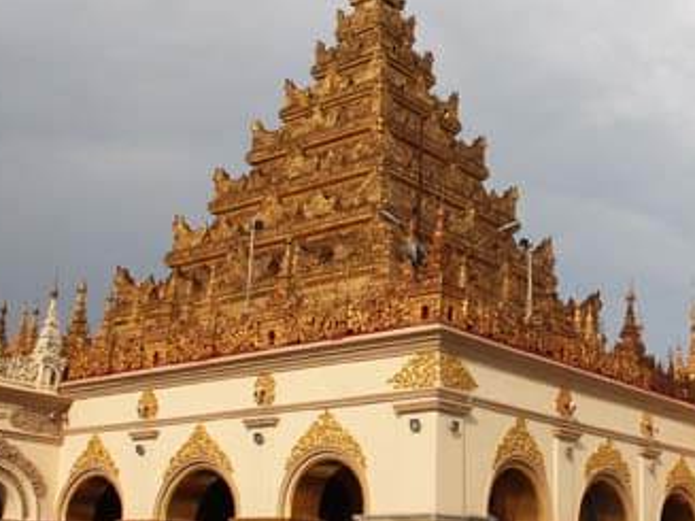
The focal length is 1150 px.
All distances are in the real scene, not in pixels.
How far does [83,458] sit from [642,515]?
11.9 meters

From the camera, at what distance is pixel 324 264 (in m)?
26.6

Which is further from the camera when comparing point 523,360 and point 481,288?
point 481,288

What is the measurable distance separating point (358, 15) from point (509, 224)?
299 inches

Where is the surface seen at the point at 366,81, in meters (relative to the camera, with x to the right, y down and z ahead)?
(0.51, -4.67, 30.28)

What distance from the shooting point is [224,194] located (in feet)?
102

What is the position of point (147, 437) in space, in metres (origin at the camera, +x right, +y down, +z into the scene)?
(-3.99, 3.55, 23.64)

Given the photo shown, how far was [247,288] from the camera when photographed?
27.1m

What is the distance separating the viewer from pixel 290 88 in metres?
32.4

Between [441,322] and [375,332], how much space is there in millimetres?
1357

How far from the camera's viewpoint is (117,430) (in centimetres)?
2452

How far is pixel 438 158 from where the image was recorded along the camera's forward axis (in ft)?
99.5

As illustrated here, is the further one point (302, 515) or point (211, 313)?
point (211, 313)

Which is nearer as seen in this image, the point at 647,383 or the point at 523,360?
the point at 523,360

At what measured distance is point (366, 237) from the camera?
26321 millimetres

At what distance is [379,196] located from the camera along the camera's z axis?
1061 inches

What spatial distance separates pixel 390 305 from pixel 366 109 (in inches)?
414

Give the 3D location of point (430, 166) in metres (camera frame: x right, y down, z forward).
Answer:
(2.15, -2.42, 29.77)

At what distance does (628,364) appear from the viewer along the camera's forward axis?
957 inches

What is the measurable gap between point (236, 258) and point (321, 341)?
8396mm

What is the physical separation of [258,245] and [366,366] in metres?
9.41
